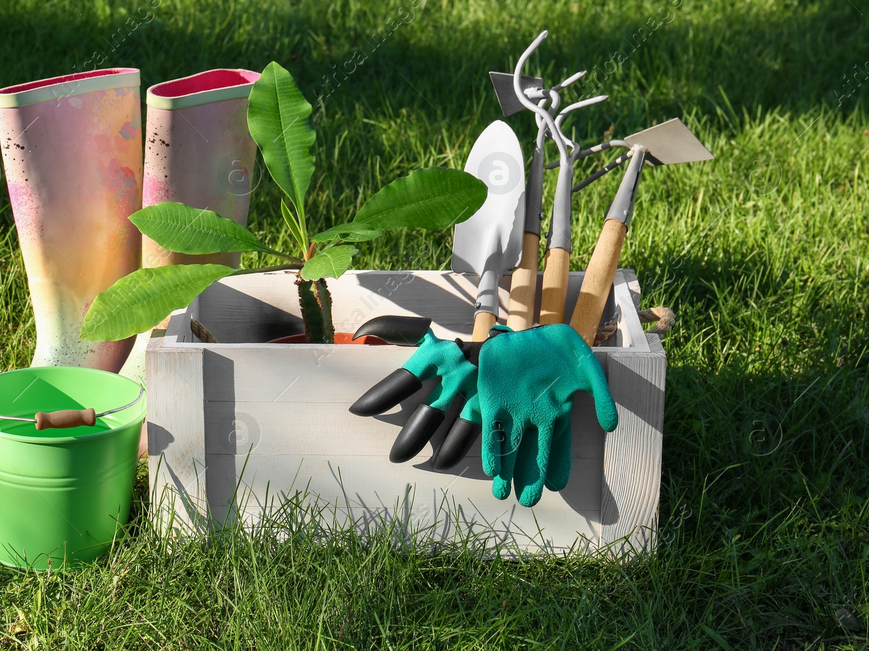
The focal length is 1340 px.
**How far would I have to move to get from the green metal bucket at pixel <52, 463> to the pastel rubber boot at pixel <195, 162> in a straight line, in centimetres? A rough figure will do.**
32 centimeters

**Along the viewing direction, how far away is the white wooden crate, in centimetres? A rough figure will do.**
116 centimeters

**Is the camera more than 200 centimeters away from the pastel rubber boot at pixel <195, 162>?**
No

